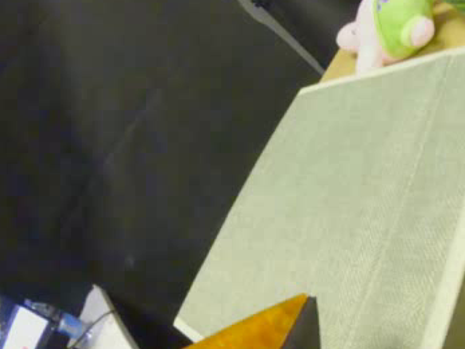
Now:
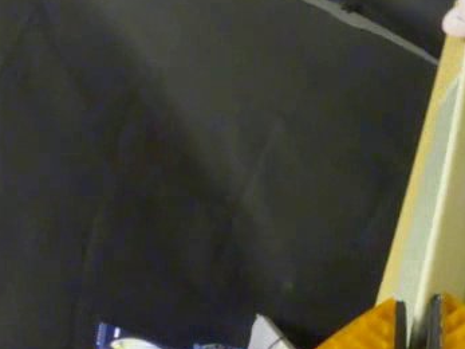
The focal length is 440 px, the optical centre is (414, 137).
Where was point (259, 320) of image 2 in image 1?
[95, 289]
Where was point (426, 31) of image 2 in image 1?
[321, 39]
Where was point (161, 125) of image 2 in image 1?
[47, 72]
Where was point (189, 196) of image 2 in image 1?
[53, 150]
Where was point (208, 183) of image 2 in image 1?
[73, 140]
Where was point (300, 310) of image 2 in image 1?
[137, 289]
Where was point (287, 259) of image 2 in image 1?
[129, 234]
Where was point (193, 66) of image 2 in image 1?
[95, 21]
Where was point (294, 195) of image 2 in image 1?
[150, 171]
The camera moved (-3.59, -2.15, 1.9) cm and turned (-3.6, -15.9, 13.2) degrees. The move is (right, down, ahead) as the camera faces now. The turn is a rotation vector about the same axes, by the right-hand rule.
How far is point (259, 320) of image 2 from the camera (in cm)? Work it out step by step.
In image 1: (95, 289)
Lens distortion: too large to triangulate
Depth ≈ 105.0 cm
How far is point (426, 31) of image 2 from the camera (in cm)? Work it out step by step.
In image 1: (321, 39)
Lens distortion: too large to triangulate
Depth ≈ 123.6 cm
